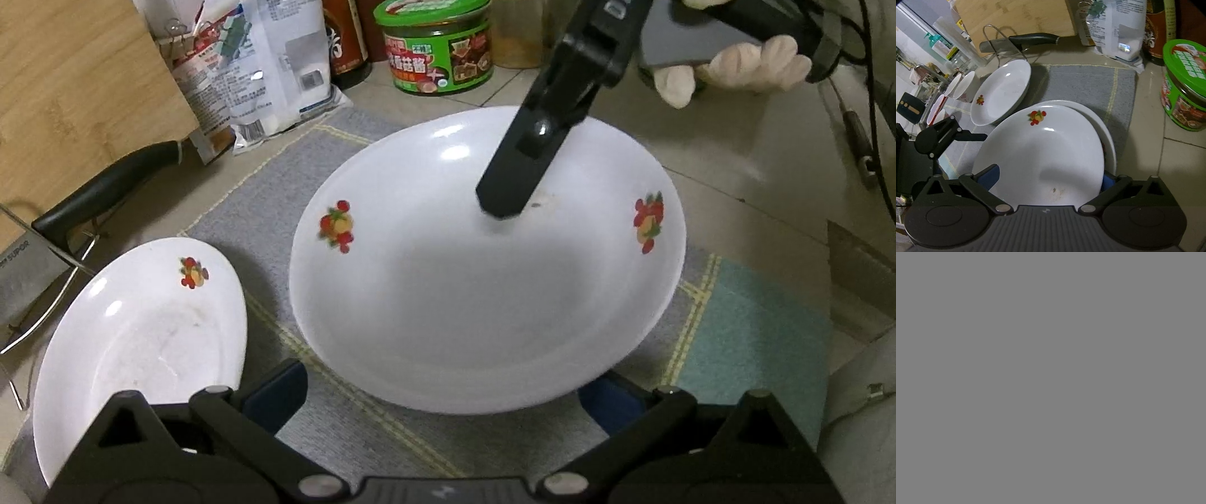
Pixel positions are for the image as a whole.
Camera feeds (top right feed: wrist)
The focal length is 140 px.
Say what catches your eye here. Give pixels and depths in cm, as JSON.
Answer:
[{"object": "held plate", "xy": [1043, 155], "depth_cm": 17.5}]

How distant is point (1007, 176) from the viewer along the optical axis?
0.177m

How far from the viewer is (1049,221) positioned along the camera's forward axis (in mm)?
49

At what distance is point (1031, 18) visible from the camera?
9.16 inches

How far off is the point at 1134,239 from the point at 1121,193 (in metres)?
0.040

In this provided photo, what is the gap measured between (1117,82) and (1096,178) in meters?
0.161

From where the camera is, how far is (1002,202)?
6.0cm

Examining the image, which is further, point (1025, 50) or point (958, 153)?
point (1025, 50)

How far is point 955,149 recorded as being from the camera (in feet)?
1.129

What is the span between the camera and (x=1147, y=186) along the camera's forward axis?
6.5cm

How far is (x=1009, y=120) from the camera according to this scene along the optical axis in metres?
0.190

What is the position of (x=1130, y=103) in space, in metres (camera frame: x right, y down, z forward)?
(0.117, -0.039, 0.176)

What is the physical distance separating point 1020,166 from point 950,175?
275 mm

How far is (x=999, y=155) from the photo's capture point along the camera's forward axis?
0.188 metres

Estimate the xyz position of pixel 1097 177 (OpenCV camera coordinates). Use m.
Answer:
(0.042, 0.038, 0.110)

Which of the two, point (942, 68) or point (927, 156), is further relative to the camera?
point (942, 68)

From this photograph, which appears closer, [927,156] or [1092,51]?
[927,156]
